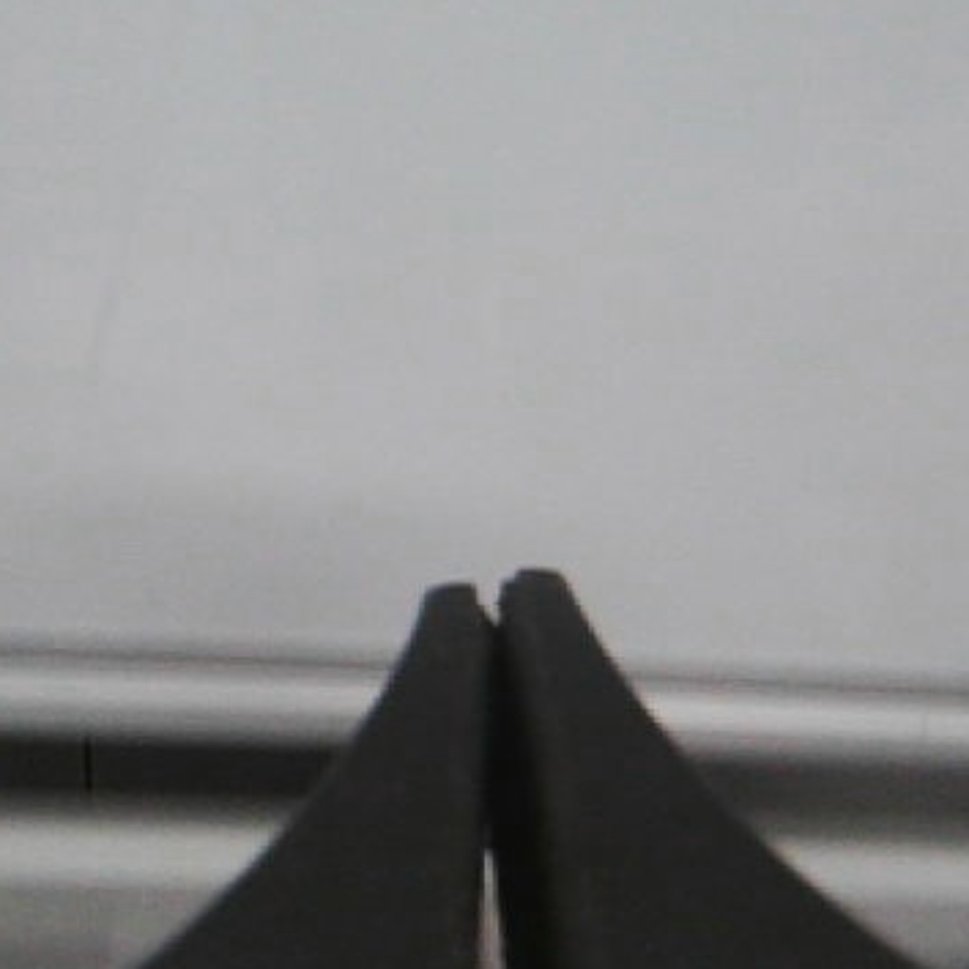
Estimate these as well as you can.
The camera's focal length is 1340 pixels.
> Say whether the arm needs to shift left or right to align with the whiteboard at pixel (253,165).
left
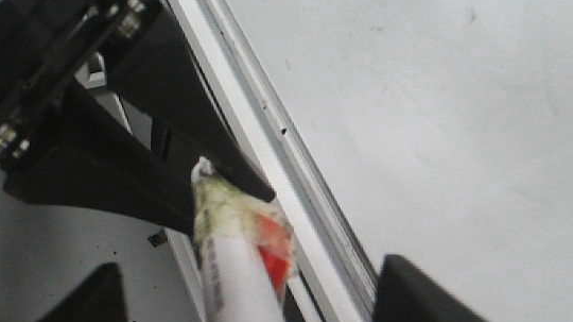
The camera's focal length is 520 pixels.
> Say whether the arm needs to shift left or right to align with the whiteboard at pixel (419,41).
right
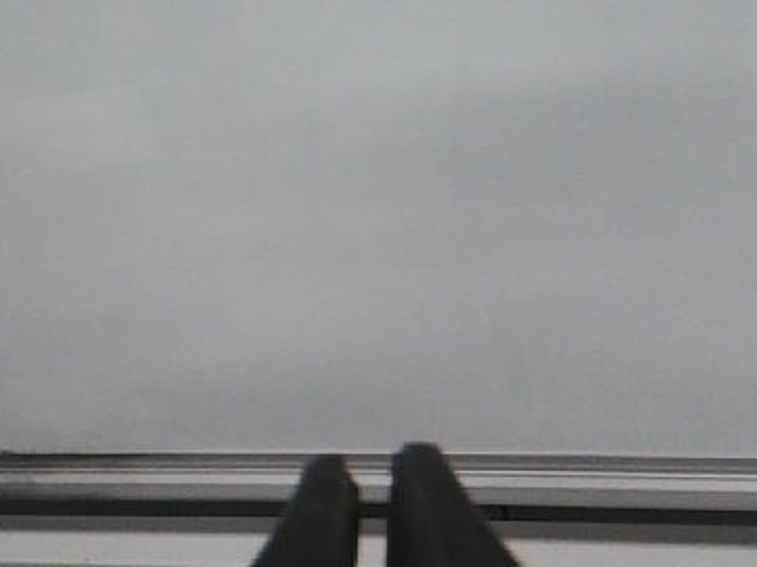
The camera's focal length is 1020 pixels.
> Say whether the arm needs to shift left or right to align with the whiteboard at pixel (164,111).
left
